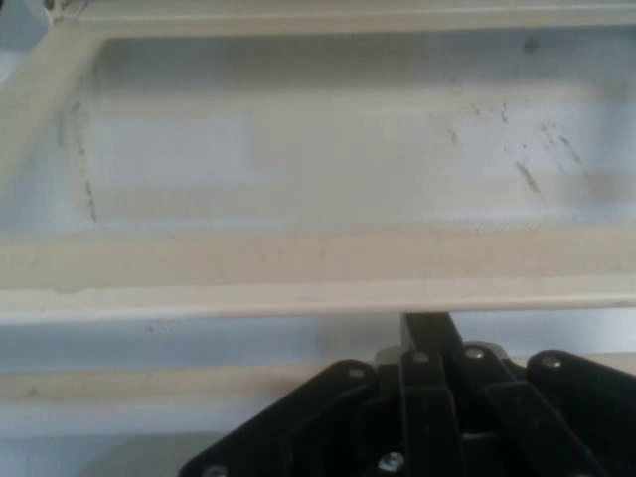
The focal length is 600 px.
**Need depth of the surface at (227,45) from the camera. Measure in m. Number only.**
0.386

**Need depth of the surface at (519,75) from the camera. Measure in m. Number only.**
0.381

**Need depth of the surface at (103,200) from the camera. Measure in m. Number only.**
0.361

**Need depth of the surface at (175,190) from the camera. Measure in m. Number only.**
0.363

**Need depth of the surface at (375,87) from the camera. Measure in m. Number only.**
0.379

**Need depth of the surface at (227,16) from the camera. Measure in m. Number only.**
0.372

